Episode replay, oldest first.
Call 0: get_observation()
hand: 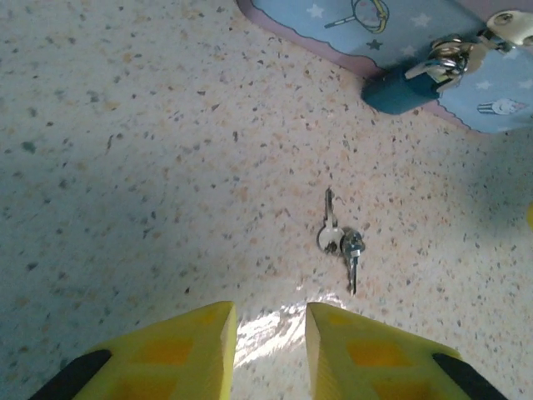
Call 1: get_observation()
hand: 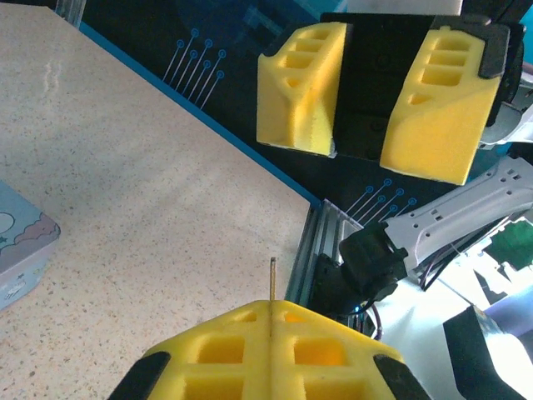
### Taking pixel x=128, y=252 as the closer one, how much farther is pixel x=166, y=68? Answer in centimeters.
about 37.0 cm

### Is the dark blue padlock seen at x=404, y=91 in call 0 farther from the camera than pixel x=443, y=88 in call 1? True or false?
true

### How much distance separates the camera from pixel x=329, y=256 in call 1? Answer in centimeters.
about 61.6 cm

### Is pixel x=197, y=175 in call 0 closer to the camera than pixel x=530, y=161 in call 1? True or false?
true

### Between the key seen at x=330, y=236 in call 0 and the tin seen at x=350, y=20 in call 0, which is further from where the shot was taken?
the key

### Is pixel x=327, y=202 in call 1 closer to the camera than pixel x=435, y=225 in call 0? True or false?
false

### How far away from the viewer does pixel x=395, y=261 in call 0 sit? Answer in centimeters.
about 16.5 cm

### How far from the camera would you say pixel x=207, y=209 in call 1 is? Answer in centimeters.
about 51.2 cm

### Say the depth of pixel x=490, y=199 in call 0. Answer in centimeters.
about 19.5 cm

